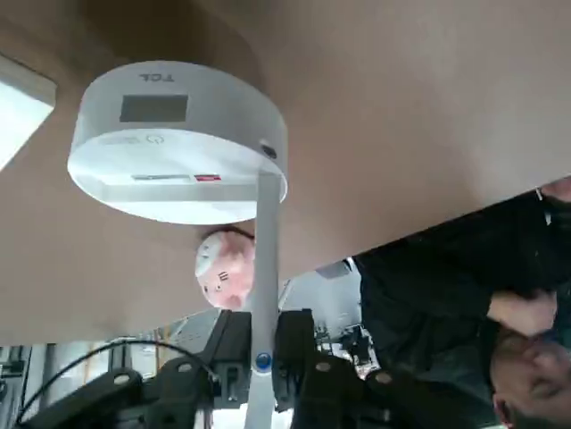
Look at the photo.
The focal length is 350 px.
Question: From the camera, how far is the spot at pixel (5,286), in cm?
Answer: 47.5 cm.

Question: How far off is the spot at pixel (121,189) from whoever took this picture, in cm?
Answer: 20.1 cm.

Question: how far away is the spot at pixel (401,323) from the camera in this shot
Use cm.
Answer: 73.1 cm.

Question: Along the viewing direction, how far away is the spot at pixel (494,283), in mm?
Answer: 670 mm.

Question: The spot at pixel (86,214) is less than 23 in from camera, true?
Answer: Yep.

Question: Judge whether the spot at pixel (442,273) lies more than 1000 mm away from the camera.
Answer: Nope.

